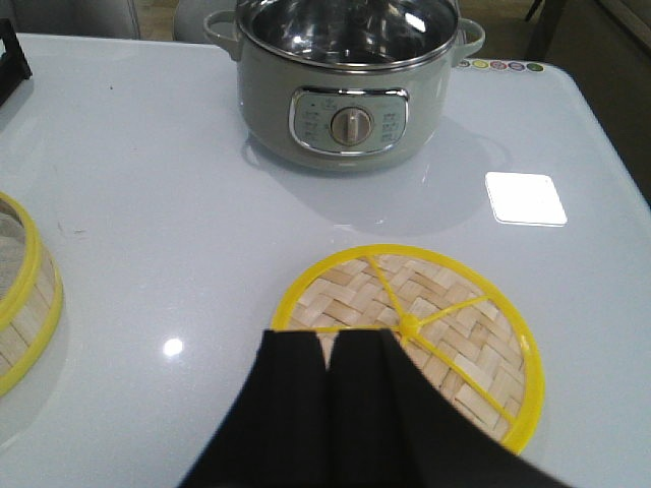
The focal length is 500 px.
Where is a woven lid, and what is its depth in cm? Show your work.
Position in the image: (428, 334)
Opposite edges: (308, 268), (545, 386)
Size in the image = sqrt((545 - 308)^2 + (386 - 268)^2) = 265 px
Actual size: about 21.8 cm
Distance = focal length * actual size / size in the image = 500 * 21.8 / 265 = 41.1 cm
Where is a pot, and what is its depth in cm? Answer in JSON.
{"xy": [346, 87], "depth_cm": 48.5}
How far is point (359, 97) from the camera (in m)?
0.487
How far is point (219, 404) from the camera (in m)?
0.393
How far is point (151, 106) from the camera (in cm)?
66.4
